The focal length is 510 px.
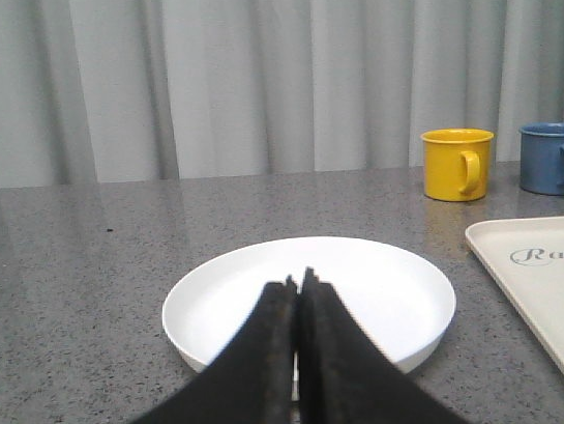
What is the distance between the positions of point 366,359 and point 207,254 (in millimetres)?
388

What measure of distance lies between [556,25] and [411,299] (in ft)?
1.669

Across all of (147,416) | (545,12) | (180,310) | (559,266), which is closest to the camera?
(147,416)

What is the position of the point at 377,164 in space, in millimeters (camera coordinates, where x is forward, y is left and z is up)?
(726, -137, 69)

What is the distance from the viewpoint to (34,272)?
45.4cm

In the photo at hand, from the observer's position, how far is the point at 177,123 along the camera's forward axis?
711 millimetres

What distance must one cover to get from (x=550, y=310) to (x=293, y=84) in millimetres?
474

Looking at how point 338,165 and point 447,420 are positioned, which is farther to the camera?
point 338,165

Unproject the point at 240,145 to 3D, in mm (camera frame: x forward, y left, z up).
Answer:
(719, 58, 94)

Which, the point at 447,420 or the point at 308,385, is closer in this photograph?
the point at 447,420

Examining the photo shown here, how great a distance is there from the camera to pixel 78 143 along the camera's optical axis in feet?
2.443

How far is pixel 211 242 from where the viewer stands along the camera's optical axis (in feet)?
1.611

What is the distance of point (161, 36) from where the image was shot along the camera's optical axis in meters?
0.688

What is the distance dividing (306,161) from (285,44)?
0.536 ft

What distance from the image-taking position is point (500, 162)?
703 millimetres

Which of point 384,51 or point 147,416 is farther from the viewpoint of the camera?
point 384,51

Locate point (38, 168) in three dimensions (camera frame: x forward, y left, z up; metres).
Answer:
(0.741, 0.346, 0.062)

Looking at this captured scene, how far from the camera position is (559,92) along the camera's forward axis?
675 mm

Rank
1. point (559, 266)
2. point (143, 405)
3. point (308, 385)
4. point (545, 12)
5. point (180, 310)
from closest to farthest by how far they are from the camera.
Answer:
point (308, 385)
point (143, 405)
point (180, 310)
point (559, 266)
point (545, 12)

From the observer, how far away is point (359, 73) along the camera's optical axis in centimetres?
68.4

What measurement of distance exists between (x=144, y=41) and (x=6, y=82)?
192 millimetres

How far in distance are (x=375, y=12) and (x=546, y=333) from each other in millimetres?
497

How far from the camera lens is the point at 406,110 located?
0.700 m
